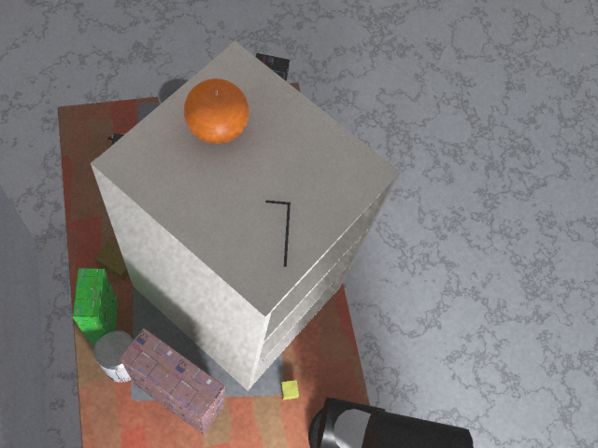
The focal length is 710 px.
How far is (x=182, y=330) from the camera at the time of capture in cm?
130.0

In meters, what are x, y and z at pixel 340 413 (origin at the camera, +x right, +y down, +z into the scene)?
(0.066, 0.302, 1.133)

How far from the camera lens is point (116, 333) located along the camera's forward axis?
3.838ft

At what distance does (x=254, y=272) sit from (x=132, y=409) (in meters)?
0.537

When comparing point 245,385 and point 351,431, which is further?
point 245,385

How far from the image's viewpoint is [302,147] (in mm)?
919

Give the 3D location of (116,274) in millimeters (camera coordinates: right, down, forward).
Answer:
(-341, 95, 1322)

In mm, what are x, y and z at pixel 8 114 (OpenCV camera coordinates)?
(-921, -349, 2245)

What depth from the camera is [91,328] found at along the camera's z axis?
3.840 feet

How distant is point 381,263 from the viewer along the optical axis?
85.94 inches

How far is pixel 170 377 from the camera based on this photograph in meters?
1.062

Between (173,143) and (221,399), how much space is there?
0.450 metres

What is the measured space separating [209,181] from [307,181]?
0.124m

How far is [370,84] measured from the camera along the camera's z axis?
243.8 cm

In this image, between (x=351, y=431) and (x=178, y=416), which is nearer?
(x=351, y=431)

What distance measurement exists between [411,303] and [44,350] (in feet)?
3.504

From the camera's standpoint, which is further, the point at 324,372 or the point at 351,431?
the point at 324,372

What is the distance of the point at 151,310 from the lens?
4.316 ft

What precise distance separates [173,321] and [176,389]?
0.256m

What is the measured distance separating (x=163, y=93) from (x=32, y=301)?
2.701 ft

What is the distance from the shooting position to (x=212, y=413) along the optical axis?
3.723ft
